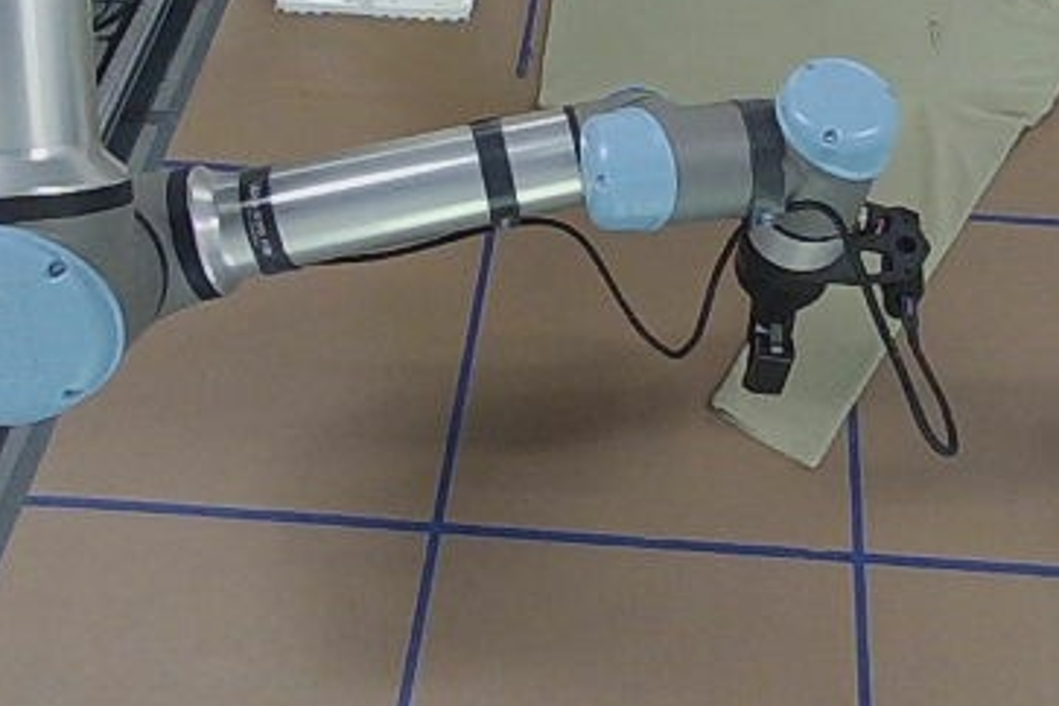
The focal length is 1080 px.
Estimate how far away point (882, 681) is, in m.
0.940
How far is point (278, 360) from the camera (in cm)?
112.2
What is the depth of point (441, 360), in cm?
112.1
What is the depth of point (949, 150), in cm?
128.0
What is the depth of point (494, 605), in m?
0.979
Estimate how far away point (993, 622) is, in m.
0.971
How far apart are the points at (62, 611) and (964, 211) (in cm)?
99.7
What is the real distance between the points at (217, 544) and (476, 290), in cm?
35.4
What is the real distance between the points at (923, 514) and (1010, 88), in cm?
56.3
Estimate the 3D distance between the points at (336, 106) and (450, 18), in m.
0.194
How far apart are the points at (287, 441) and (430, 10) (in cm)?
60.4
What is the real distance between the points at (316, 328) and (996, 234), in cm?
75.6
